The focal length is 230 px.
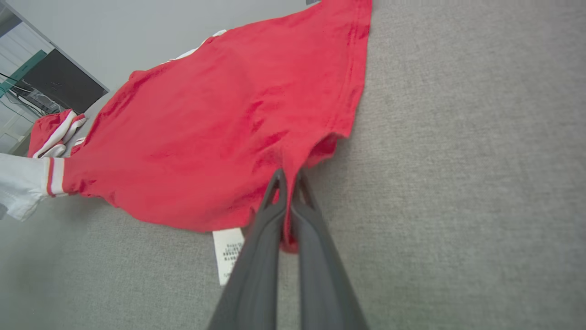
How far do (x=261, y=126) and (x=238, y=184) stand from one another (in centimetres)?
5.1

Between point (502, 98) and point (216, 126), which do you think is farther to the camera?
point (216, 126)

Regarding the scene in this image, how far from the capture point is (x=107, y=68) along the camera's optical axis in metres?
0.893

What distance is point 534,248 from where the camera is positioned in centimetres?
9.5

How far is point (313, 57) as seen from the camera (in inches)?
8.49

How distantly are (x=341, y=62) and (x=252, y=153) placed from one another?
0.113 meters

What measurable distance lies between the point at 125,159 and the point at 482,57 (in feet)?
1.105

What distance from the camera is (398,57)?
7.17 inches

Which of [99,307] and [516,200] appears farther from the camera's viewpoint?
[99,307]

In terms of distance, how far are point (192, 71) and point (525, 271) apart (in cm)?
37.8

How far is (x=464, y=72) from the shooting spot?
0.151m

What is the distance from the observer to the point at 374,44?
0.203 meters

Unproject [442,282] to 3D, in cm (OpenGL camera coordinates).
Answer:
(7.1, -5.6, -10.2)

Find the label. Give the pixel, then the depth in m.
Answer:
(227, 252), 0.151 m

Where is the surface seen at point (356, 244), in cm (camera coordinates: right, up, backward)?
(3.7, -4.6, -12.5)

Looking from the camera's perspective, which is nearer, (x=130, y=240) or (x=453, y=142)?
(x=453, y=142)

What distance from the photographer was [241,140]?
0.193 meters

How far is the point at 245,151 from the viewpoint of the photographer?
181 millimetres
